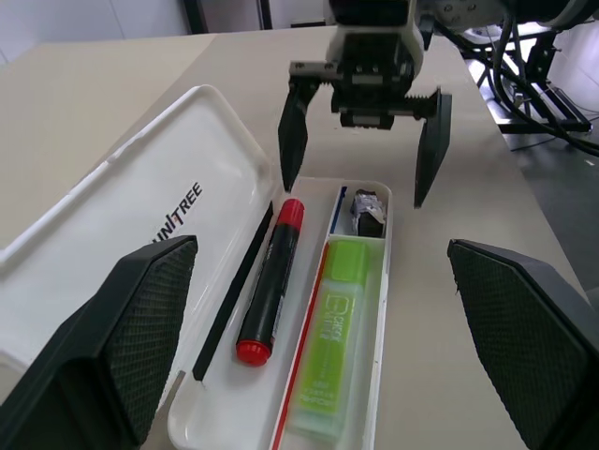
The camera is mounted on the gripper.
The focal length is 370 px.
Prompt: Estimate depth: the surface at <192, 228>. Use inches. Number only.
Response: 8.1

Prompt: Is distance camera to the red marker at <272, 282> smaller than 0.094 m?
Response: No.

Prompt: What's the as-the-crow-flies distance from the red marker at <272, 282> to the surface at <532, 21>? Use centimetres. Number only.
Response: 26.2

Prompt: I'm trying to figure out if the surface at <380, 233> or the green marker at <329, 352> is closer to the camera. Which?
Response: green marker at <329, 352>

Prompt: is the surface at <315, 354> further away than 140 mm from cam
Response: Yes.

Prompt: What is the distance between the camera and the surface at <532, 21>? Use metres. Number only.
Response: 0.262

